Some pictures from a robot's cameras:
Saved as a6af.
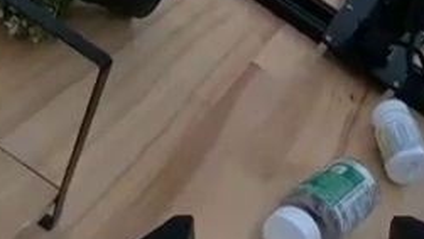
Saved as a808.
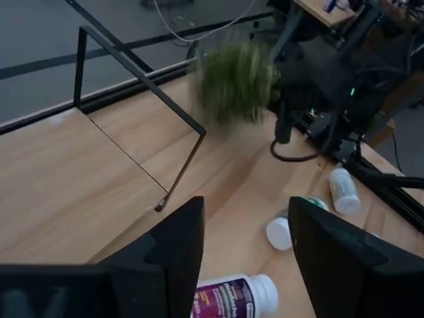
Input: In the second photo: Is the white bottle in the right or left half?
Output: right
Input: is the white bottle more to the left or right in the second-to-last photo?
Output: right
